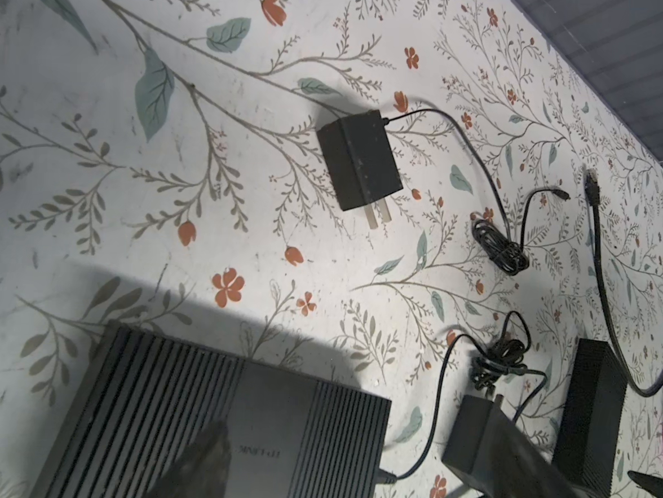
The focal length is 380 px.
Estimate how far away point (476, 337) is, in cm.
30.6
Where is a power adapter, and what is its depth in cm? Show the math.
Position in the image: (356, 150)
Opposite edges: (331, 180), (395, 162)
Apparent size = √((395 − 331)² + (180 − 162)²) = 66 px
Real size ≈ 4.0 cm
Depth = focal length × real size ÷ apparent size = 380 × 4.0 ÷ 66 = 23.0 cm
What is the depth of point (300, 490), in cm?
17.3
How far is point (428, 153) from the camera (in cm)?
29.5
